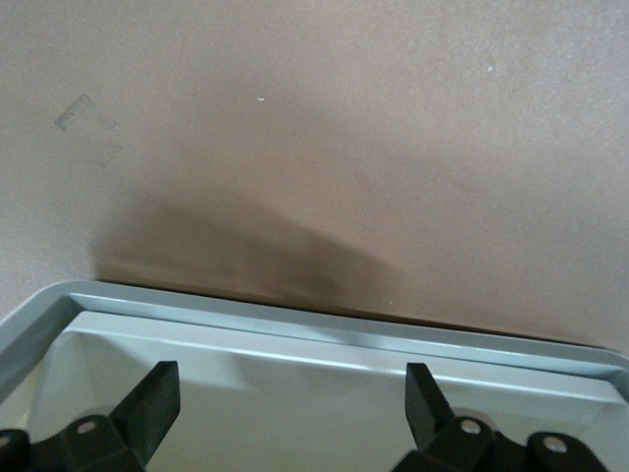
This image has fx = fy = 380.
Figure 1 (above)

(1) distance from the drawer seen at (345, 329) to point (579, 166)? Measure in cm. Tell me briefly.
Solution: It comes to 11.4 centimetres.
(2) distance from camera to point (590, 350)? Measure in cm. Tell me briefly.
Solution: Roughly 17.9 centimetres from the viewpoint.
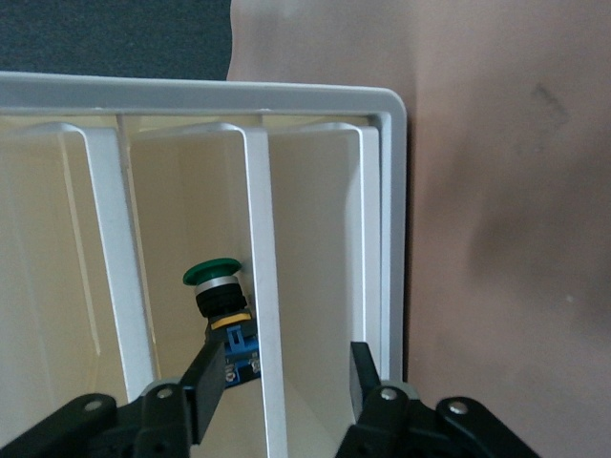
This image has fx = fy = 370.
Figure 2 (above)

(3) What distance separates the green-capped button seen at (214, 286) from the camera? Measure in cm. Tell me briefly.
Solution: Somewhere near 23.7 centimetres.
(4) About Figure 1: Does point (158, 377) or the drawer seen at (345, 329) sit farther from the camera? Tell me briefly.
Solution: The drawer seen at (345, 329), I'd say.
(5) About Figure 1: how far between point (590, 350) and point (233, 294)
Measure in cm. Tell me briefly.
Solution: Around 17.3 centimetres, point to point.
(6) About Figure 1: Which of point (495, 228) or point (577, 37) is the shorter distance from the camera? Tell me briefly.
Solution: It looks like point (577, 37) is nearer.
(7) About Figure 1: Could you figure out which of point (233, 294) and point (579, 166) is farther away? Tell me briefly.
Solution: The farther one is point (233, 294).
